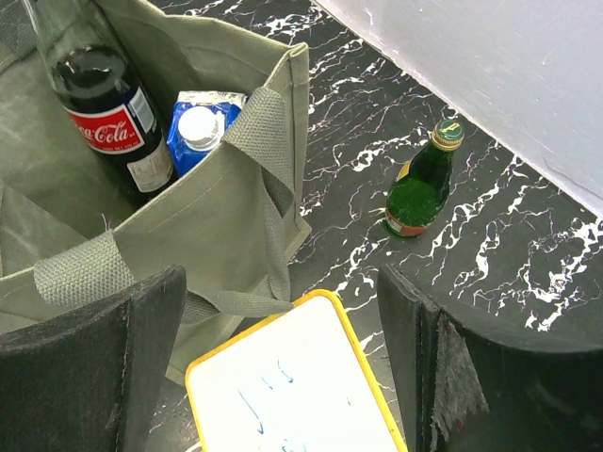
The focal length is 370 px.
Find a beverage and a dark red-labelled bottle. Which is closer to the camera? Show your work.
Beverage: pixel (419, 190), depth ~ 40.5 cm
Dark red-labelled bottle: pixel (97, 85), depth ~ 26.0 cm
Depths: 26.0 < 40.5
Closer to the camera: dark red-labelled bottle
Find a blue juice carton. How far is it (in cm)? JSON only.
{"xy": [203, 113], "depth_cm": 28.3}
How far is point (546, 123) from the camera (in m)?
0.496
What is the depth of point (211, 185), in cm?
21.4
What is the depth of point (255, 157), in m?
0.208
